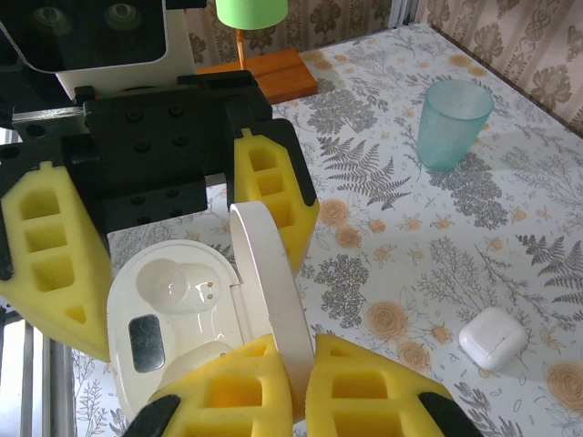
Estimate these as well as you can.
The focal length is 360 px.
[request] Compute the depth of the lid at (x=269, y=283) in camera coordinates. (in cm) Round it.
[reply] 8 cm.
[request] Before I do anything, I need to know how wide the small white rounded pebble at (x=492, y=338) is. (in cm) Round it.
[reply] 6 cm.
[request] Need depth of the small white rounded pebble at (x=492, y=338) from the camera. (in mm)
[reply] 328 mm.
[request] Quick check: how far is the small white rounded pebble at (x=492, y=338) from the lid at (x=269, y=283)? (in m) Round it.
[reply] 0.33 m.
